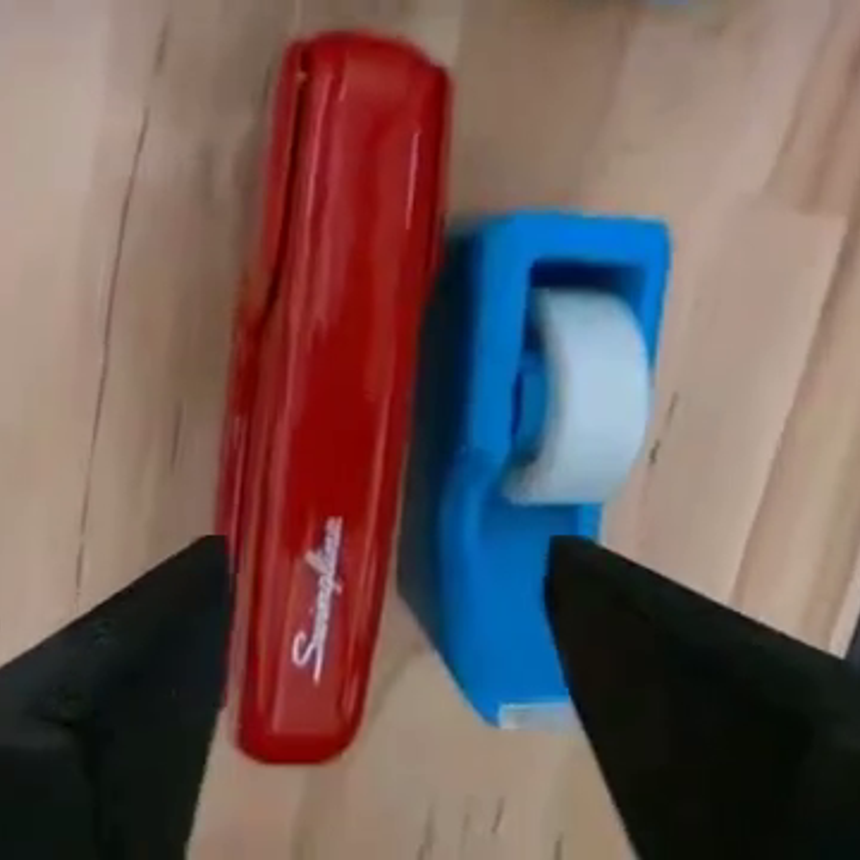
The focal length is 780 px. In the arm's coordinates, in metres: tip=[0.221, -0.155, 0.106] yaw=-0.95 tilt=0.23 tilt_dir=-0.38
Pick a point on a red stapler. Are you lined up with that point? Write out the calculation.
Red stapler: at (330, 381)
Going straight down, the gripper lands at: (322, 469)
Error right in the picture ≈ 0.002 m
Error up in the picture ≈ 0.018 m
Picture right, in the arm's axes = (cos(yaw), sin(yaw)) = (cos(-0.95), sin(-0.95)) = (0.582, -0.813)
Picture up, in the arm's axes = (-sin(yaw), cos(yaw)) = (0.813, 0.582)
Move = error right × picture right + error up × picture up = 0.002 × (0.582, -0.813) + 0.018 × (0.813, 0.582) = (0.016, 0.009) m
New position = tip + move = (0.221, -0.155) + (0.016, 0.009) = (0.237, -0.146) m
Distance to move = √(0.016² + 0.009²) = 0.018 m
Lined up (within 0.02 m)? 0.018 < 0.02, so yes
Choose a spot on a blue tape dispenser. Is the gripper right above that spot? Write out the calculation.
Blue tape dispenser: at (548, 467)
Going straight down, the gripper lands at: (322, 469)
Error right in the picture ≈ 0.050 m
Error up in the picture ≈ -0.002 m
Picture right, in the arm's axes = (cos(yaw), sin(yaw)) = (cos(-0.95), sin(-0.95)) = (0.582, -0.813)
Picture up, in the arm's axes = (-sin(yaw), cos(yaw)) = (0.813, 0.582)
Move = error right × picture right + error up × picture up = 0.050 × (0.582, -0.813) + (-0.002) × (0.813, 0.582) = (0.027, -0.042) m
New position = tip + move = (0.221, -0.155) + (0.027, -0.042) = (0.248, -0.197) m
Distance to move = √(0.027² + (-0.042)²) = 0.050 m
Lined up (within 0.02 m)? 0.050 ≥ 0.02, so no
